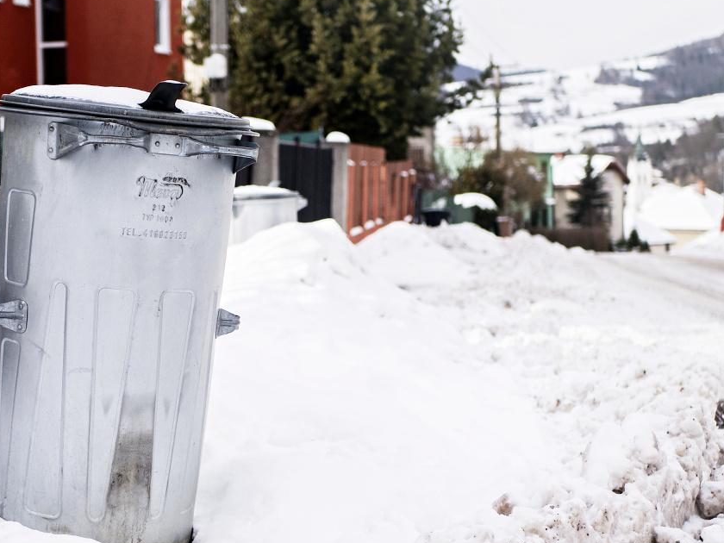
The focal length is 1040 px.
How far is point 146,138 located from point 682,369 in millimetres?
4188

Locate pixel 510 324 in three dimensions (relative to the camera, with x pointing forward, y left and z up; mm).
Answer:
(9123, -1295, -463)

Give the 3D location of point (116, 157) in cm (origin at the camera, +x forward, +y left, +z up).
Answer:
(344, 82, 38)

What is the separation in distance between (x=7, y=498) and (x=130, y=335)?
2.57ft

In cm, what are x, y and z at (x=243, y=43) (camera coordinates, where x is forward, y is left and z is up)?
(2254, 259, 498)

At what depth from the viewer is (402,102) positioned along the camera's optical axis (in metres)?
23.4

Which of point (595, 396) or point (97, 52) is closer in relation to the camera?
point (595, 396)

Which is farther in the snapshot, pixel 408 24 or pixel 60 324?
pixel 408 24

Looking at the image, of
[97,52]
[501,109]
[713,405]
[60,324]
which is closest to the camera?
[60,324]

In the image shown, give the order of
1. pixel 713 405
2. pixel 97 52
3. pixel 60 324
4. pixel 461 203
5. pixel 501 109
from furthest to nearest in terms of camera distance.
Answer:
pixel 501 109, pixel 461 203, pixel 97 52, pixel 713 405, pixel 60 324

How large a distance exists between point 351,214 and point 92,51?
6.72m

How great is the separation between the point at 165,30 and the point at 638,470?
2133 centimetres

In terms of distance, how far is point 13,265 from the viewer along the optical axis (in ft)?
11.7

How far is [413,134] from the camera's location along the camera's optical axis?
79.8 ft

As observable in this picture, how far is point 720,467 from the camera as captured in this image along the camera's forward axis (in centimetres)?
476

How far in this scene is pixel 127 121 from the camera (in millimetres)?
3421

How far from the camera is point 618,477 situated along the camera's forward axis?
4105 millimetres

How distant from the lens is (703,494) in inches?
171

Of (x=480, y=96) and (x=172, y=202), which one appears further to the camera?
(x=480, y=96)

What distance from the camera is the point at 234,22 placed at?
23.1 m

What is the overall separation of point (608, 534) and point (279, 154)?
11.3 metres

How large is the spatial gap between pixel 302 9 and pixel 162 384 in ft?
64.0

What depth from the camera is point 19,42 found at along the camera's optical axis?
1939 centimetres
